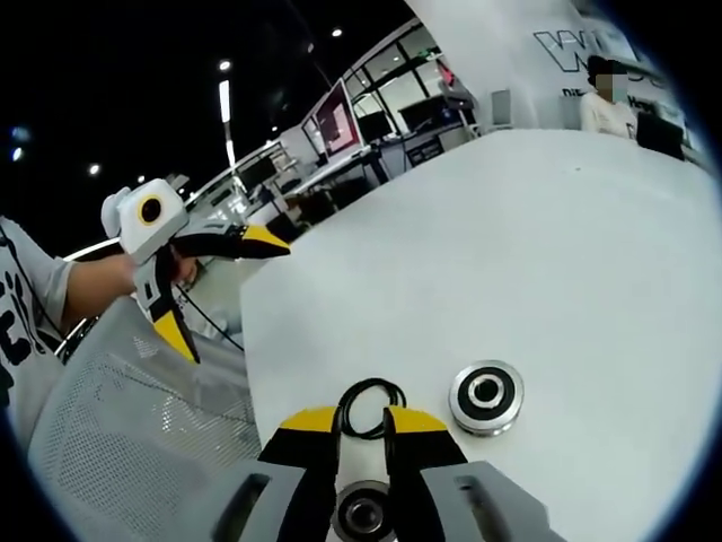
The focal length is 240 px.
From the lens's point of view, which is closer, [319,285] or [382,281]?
[382,281]

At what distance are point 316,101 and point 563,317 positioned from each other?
16.520 ft

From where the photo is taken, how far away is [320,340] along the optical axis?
0.747ft

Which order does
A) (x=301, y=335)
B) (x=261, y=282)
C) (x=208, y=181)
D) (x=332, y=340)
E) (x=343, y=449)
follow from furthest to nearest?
(x=208, y=181) > (x=261, y=282) > (x=301, y=335) > (x=332, y=340) > (x=343, y=449)

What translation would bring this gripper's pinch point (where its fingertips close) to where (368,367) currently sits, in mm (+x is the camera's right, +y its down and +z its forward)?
(0, 0, 51)

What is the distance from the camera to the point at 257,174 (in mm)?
3010

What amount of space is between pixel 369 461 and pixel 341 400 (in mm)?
53

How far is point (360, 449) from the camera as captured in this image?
0.412ft

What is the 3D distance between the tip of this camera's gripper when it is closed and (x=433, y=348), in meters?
0.064

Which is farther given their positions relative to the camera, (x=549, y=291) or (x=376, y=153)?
(x=376, y=153)

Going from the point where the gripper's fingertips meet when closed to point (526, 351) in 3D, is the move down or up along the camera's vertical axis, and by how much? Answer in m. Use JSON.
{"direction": "up", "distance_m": 0.020}

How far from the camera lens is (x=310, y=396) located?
17.7cm

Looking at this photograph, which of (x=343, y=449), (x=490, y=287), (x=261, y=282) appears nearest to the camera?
(x=343, y=449)

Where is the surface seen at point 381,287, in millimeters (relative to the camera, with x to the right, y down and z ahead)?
(19, 0, 251)

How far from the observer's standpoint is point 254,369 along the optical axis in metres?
0.237

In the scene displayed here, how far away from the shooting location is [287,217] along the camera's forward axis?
3.524 metres

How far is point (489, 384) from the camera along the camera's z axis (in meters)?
0.106

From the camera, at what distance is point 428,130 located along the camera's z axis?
180.9cm

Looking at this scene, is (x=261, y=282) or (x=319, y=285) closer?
(x=319, y=285)

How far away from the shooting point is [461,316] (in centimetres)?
17.4

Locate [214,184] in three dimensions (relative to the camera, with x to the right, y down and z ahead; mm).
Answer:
(-2945, -2033, 3761)

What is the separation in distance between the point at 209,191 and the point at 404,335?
5082mm

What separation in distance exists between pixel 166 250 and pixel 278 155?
4.812m

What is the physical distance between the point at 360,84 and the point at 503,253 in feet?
14.966

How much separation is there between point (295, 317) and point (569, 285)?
28.9cm

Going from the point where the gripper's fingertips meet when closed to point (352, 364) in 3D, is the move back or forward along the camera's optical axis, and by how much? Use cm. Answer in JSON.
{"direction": "forward", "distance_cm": 6.2}

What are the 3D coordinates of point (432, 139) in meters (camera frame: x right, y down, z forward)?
(0.631, -1.346, 1.815)
